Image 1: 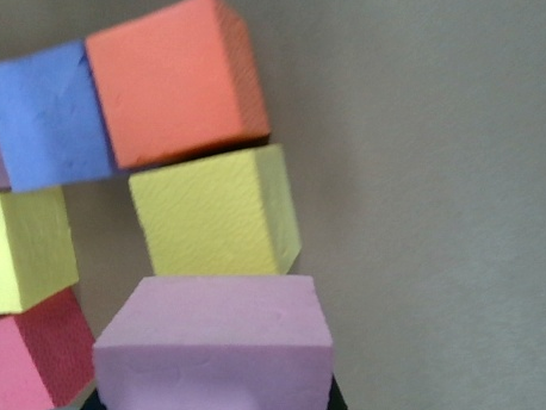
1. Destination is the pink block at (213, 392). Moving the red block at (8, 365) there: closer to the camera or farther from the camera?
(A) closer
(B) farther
A
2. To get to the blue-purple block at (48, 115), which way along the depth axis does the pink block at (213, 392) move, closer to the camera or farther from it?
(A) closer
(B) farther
B
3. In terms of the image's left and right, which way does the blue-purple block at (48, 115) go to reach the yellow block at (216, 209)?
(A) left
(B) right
B
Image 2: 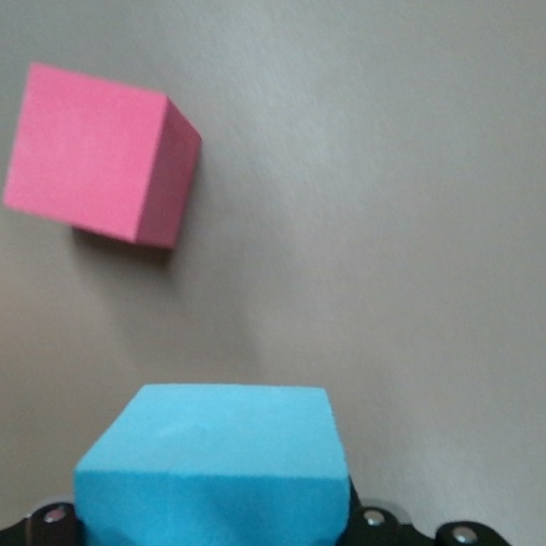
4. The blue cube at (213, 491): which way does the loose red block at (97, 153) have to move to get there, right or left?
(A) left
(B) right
B
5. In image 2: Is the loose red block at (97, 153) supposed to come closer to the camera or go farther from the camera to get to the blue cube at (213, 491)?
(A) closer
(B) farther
A
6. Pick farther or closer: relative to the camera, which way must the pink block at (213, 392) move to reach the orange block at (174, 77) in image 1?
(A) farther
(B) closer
A
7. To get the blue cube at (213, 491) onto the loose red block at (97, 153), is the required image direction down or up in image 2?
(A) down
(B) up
B
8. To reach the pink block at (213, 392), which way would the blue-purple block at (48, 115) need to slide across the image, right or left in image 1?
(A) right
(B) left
A
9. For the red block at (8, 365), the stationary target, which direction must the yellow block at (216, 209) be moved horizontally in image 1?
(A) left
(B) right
A
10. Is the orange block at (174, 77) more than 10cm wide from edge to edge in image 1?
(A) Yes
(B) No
B
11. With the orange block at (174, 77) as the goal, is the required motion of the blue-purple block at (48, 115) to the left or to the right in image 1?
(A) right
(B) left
A
